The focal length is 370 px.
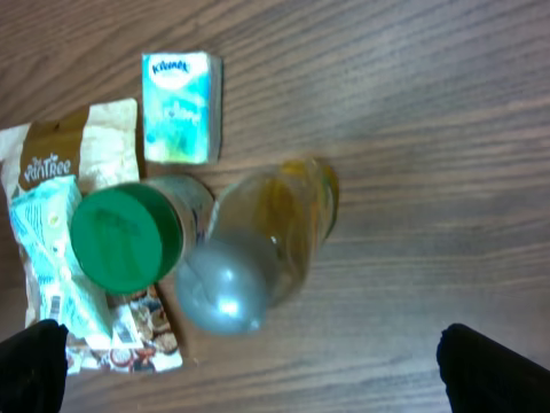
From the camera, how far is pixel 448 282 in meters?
0.254

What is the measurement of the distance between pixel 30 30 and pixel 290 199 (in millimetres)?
299

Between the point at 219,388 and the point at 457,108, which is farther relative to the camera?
the point at 219,388

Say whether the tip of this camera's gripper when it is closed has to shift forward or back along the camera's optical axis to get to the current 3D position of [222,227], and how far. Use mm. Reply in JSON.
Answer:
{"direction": "forward", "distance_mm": 31}

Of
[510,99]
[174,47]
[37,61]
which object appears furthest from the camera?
[37,61]

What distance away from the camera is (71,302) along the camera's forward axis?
27.5 centimetres

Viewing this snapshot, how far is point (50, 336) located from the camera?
86 mm

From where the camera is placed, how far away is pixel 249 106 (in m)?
0.267

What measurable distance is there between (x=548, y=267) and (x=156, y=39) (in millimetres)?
311

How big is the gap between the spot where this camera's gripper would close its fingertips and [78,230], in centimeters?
17.5

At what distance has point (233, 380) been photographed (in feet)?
1.031

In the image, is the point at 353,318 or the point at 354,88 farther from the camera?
the point at 353,318

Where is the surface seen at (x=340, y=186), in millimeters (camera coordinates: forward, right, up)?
(260, 46, 14)

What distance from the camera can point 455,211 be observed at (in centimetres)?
24.5

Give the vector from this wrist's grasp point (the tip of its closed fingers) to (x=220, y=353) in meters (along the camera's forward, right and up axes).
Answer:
(0.218, -0.043, -0.090)

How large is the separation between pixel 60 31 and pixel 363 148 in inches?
10.32

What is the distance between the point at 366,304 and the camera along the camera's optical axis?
0.271m

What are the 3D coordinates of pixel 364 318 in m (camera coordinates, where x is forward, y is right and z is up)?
(0.273, 0.065, -0.082)

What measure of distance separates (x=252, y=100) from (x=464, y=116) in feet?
0.456

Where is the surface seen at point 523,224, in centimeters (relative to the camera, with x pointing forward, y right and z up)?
(23.6, 15.5, -1.1)

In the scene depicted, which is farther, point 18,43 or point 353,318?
point 18,43

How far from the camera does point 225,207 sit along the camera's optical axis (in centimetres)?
14.0

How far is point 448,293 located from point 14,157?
1.191 ft

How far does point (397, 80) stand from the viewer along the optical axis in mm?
239

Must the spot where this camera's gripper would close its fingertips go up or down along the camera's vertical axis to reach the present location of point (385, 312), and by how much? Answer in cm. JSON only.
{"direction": "down", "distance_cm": 4.2}

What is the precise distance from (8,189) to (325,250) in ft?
0.893

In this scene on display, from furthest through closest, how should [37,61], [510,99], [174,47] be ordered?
[37,61] > [174,47] > [510,99]
